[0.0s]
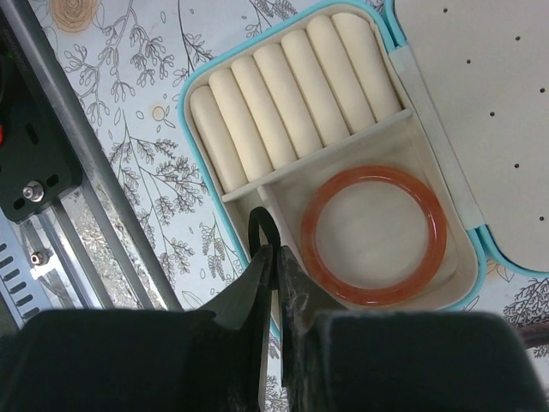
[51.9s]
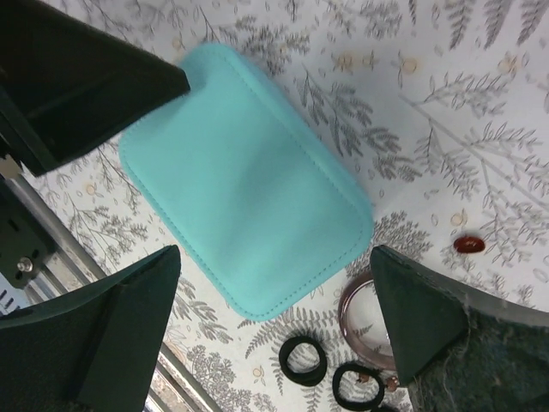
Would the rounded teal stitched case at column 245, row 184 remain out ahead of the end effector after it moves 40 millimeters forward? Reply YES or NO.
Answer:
YES
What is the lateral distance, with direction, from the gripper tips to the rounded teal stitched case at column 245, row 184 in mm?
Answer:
19 millimeters to the left to line up with the rounded teal stitched case at column 245, row 184.
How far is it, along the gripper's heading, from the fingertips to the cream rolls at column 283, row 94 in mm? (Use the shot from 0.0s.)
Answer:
The cream rolls at column 283, row 94 is 69 millimeters ahead.
